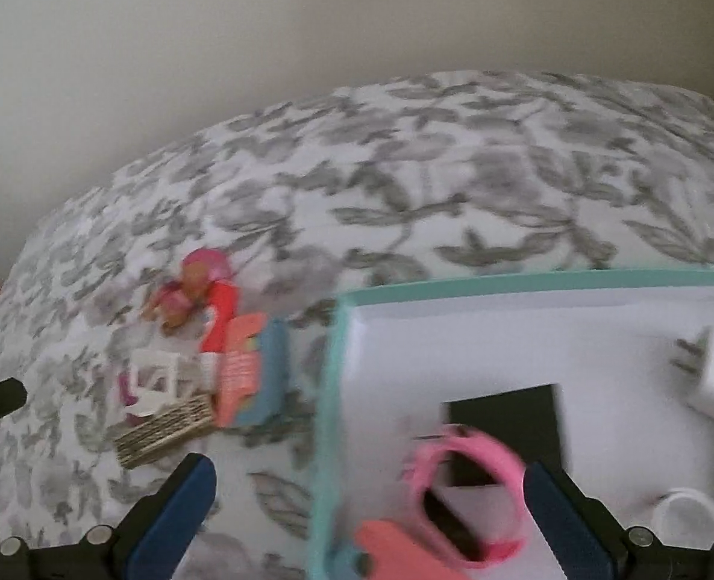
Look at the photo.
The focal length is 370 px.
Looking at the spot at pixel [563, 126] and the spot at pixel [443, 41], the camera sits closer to the spot at pixel [563, 126].
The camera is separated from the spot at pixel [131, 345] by 11 inches.
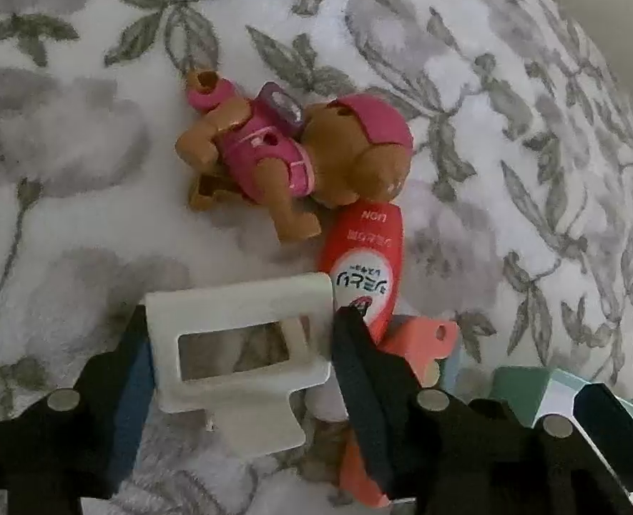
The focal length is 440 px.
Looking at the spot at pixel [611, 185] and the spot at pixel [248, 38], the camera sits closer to the spot at pixel [248, 38].
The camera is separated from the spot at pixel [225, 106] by 5 inches.
